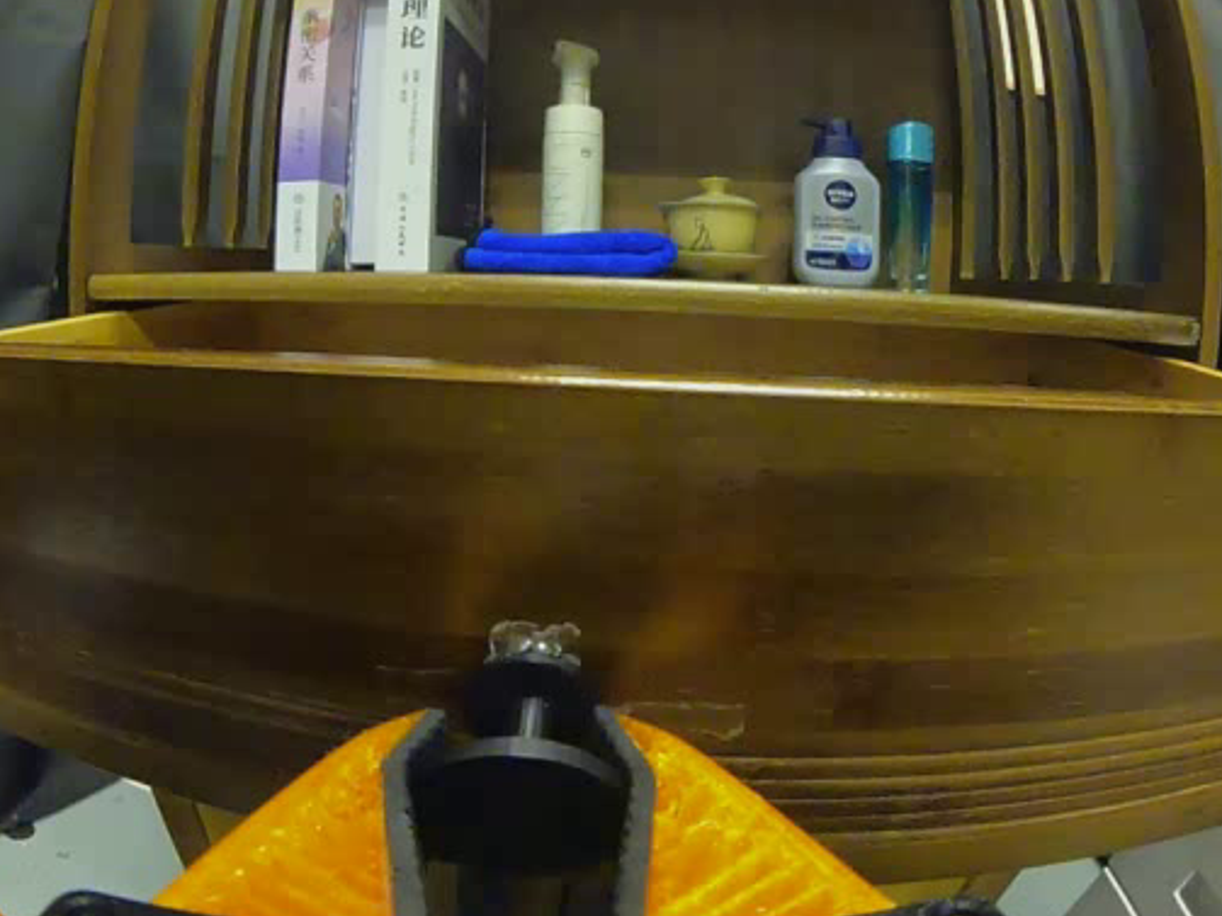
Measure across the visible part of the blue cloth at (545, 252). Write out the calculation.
Actual size ≈ 13.5 cm
Endpoints: (462, 252), (674, 252)
Apparent size = 674 - 462 = 212 px
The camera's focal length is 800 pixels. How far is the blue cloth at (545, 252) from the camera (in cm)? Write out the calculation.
Distance from the camera = focal length * actual size / apparent size = 800 * 13.5 / 212 = 50.9 cm
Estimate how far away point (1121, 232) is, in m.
0.342
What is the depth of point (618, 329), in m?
0.341
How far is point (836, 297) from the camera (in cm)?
30.5
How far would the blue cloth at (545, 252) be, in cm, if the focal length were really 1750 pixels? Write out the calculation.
Distance from the camera = focal length * actual size / apparent size = 1750 * 13.5 / 212 = 111.4 cm
